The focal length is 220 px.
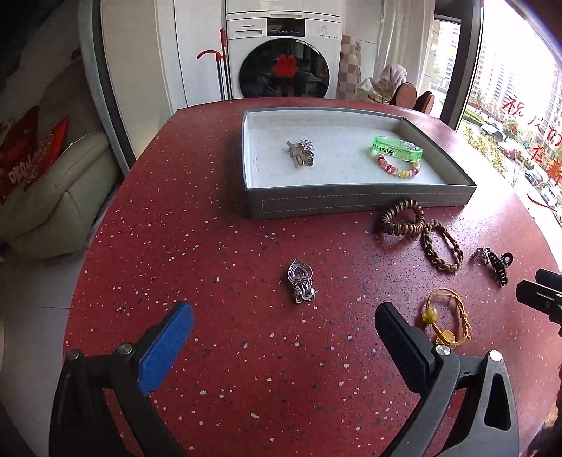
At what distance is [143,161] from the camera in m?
0.281

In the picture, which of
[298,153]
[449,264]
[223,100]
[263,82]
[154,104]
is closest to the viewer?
[449,264]

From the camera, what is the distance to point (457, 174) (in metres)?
0.224

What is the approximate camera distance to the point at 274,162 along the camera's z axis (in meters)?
0.250

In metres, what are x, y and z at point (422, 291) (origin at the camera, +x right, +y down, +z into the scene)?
(0.116, 0.043, 0.152)

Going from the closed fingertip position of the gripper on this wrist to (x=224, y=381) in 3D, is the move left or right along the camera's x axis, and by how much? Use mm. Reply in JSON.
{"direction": "left", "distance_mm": 37}

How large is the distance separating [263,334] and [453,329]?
0.513ft

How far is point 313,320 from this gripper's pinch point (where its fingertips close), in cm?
3.1

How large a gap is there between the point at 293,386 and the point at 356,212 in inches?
6.42

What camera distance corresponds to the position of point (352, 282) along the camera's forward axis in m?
0.159

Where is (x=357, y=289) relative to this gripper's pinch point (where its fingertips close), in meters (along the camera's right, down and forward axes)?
(0.057, 0.002, 0.025)

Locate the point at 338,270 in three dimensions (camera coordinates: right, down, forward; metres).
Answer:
(0.044, 0.024, 0.165)

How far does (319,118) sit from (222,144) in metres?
0.162

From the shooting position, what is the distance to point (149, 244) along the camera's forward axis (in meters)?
0.183

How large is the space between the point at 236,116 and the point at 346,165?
25.4 centimetres

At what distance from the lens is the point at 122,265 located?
0.167 m

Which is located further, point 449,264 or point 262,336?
point 449,264

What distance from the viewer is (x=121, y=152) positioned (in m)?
0.802

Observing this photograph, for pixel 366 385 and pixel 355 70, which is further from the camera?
pixel 355 70

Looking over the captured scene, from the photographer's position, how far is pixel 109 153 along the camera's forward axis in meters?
0.773

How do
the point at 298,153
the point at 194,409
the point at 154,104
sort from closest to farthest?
1. the point at 194,409
2. the point at 298,153
3. the point at 154,104

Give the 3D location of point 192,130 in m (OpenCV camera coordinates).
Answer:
(-0.167, -0.202, 0.337)

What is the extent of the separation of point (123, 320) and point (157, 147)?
29.9cm

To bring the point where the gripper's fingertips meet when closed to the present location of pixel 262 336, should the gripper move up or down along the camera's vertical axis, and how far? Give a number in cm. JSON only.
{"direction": "down", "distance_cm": 3.0}

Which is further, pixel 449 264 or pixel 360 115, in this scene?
pixel 360 115

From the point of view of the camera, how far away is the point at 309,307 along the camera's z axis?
0.485 feet

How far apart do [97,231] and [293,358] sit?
0.841 ft
